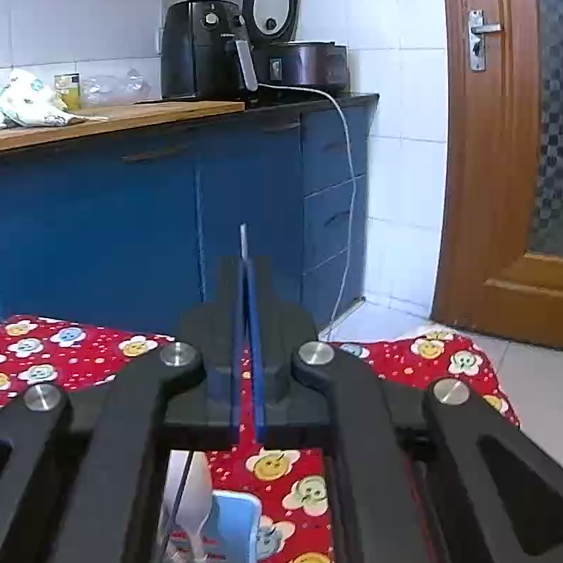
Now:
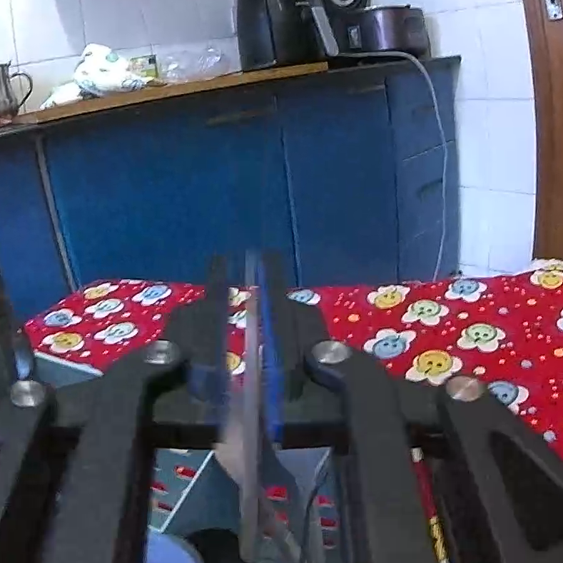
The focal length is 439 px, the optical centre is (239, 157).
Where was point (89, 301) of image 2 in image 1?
[11, 338]
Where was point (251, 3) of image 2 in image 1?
[178, 29]
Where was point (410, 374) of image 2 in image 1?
hidden
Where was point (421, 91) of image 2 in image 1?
[335, 129]
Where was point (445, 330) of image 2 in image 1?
hidden
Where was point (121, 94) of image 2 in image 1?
[44, 129]
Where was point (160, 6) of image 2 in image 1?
[88, 22]
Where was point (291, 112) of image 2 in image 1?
[205, 149]
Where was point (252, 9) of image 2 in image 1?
[178, 34]
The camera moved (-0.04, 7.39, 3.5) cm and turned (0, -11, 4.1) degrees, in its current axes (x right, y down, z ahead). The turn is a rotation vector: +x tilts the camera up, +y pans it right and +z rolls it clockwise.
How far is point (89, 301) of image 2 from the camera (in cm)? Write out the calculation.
In image 1: (11, 338)
Lens distortion: too large to triangulate
Depth ≈ 45.0 cm
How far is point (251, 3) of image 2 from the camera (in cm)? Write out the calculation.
In image 1: (178, 29)
Lens distortion: too large to triangulate
Depth ≈ 116.3 cm
